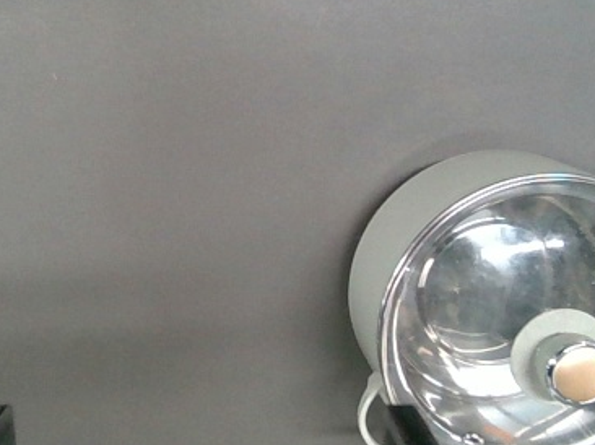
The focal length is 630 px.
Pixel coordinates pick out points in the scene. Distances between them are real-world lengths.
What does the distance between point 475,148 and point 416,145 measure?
53 millimetres

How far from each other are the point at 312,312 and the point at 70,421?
26.1 centimetres

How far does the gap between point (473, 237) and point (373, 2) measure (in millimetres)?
221

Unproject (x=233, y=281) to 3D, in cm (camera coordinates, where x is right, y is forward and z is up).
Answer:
(-6.1, 58.8, -5.5)

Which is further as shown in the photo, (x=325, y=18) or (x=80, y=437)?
(x=80, y=437)

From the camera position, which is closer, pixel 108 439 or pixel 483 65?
pixel 483 65

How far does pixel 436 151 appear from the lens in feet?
1.902

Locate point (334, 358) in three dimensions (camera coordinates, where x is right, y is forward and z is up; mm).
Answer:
(34, 615, -130)

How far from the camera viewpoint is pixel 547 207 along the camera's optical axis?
548mm

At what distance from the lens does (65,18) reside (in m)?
0.520

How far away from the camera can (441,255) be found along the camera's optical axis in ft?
1.851

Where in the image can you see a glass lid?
(543,333)

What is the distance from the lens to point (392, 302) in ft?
1.538

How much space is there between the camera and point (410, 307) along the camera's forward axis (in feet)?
1.854

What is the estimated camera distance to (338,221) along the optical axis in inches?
23.04

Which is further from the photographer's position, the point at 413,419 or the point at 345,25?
the point at 345,25

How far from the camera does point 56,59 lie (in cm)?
52.6

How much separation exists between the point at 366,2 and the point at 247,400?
1.265ft
